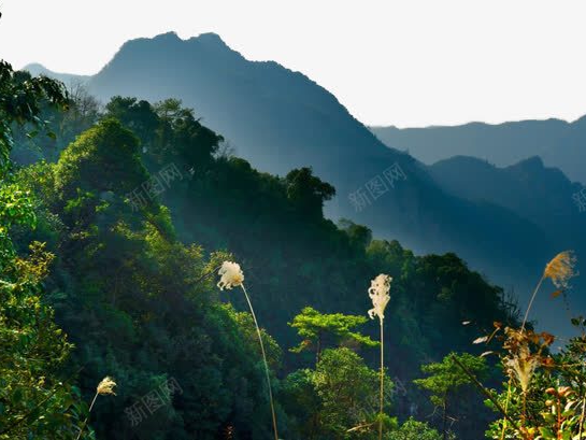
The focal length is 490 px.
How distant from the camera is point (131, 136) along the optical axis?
31.9m

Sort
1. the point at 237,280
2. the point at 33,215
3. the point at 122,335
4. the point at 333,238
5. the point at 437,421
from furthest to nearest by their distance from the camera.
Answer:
the point at 333,238, the point at 437,421, the point at 122,335, the point at 33,215, the point at 237,280

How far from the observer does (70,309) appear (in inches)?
855

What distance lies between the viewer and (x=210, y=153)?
6134 cm

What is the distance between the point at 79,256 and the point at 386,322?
1883 inches

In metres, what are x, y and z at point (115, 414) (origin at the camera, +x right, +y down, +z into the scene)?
(-7.48, 8.21, 20.39)

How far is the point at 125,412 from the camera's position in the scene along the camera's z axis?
2034 centimetres

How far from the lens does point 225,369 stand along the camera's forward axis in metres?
27.6

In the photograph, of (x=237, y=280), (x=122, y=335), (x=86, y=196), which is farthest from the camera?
(x=86, y=196)

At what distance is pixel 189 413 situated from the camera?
954 inches

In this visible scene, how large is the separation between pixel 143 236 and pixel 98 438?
13036mm

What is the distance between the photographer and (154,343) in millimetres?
26113

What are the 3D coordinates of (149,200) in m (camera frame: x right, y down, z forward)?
(-9.66, -1.30, 32.69)

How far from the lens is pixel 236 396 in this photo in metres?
26.3

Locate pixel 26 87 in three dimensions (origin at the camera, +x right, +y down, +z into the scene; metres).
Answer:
(-3.24, -1.61, 5.87)

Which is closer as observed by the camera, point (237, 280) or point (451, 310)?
point (237, 280)

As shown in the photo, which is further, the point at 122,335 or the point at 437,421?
the point at 437,421

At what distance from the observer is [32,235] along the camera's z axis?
76.4 feet

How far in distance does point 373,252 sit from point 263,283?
82.7 ft

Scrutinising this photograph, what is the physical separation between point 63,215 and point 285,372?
90.8 feet

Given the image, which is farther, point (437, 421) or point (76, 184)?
point (437, 421)

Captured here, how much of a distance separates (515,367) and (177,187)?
2282 inches

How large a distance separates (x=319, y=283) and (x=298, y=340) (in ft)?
32.8
